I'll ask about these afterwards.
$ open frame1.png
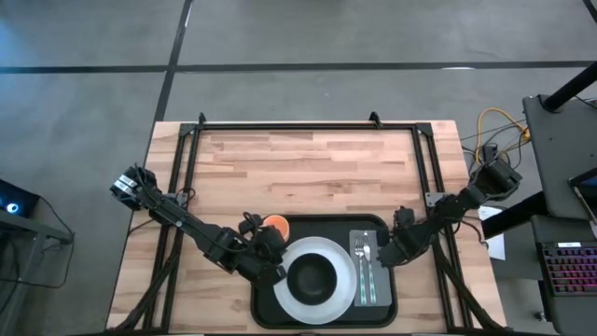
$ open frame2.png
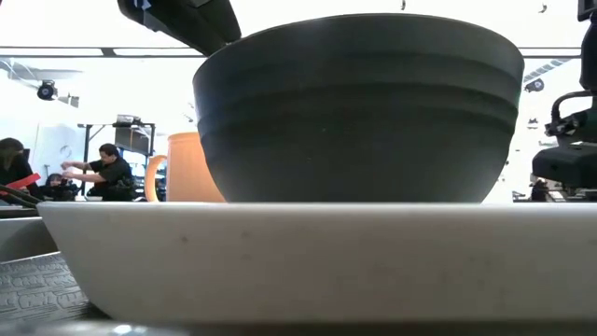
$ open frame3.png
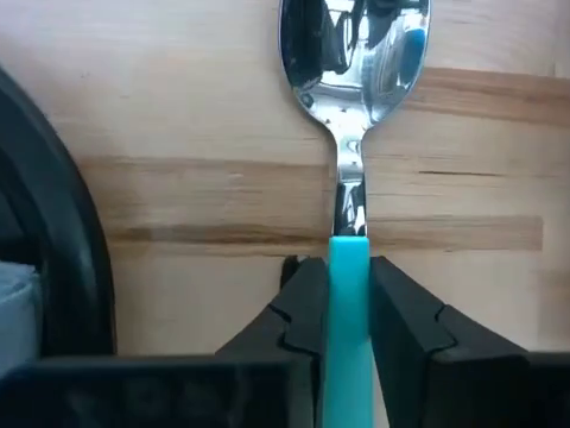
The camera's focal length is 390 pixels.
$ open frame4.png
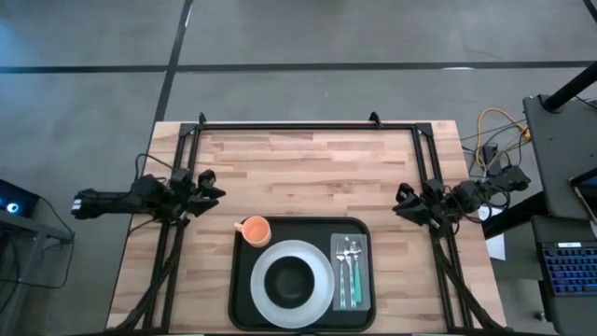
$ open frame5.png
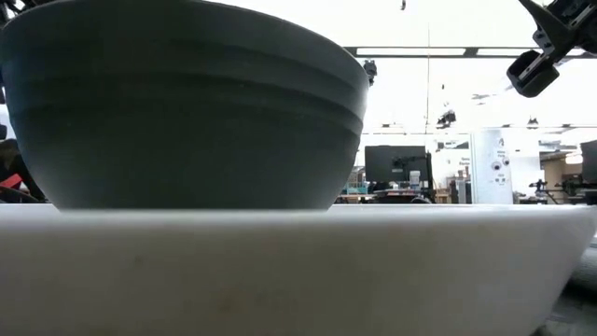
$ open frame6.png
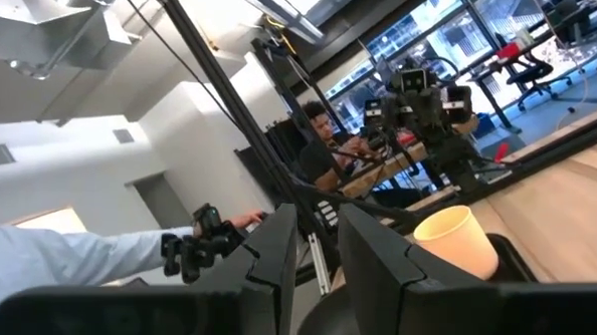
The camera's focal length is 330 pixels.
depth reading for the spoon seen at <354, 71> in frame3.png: 101 mm.
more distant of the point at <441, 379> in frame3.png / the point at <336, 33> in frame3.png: The point at <336, 33> in frame3.png.
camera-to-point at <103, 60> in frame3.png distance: 95 mm.
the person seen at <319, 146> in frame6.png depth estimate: 2052 mm.
